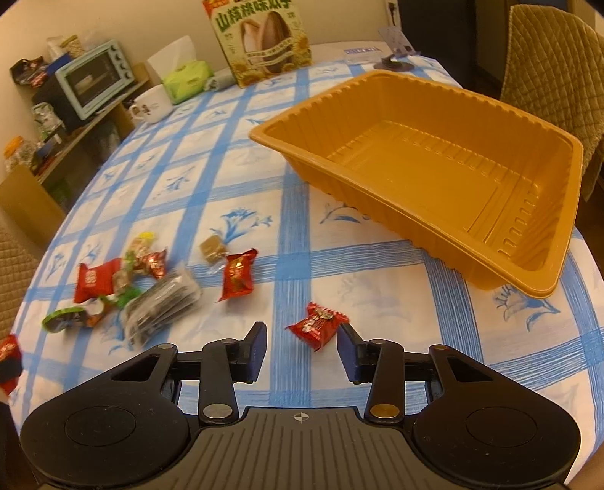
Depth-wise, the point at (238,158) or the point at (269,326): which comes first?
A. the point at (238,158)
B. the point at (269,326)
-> B. the point at (269,326)
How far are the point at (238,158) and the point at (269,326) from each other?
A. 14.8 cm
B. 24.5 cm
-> B. 24.5 cm
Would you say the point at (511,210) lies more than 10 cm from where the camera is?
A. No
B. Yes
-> B. Yes
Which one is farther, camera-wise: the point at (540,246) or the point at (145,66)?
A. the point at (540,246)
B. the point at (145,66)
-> B. the point at (145,66)
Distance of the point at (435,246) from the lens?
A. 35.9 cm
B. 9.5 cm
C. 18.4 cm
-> C. 18.4 cm
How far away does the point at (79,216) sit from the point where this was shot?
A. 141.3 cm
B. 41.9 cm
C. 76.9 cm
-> B. 41.9 cm
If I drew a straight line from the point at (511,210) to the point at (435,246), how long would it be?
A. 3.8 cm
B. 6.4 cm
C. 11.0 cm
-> C. 11.0 cm
